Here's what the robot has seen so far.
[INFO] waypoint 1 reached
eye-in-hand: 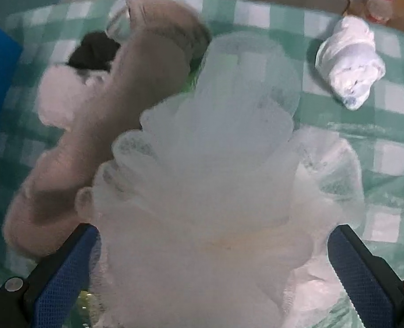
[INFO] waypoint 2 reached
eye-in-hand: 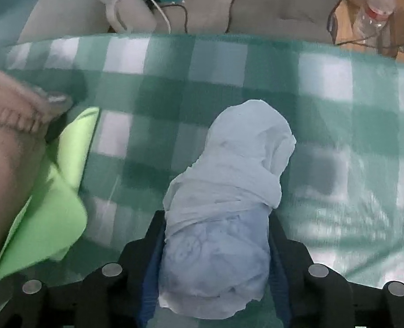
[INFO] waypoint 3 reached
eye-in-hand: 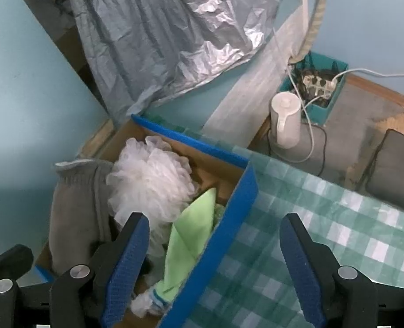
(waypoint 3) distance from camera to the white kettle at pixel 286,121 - 1.020 meters
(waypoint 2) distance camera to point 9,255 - 0.127 meters
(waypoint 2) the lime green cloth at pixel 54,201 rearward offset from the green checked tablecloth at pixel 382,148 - 0.026 meters
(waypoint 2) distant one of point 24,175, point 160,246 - point 24,175
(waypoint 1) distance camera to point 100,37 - 0.188 meters
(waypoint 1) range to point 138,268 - 0.108 meters
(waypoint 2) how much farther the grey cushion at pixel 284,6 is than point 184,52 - 0.432 meters
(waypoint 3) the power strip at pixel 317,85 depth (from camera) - 1.216 meters
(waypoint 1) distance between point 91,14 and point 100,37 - 0.111 meters
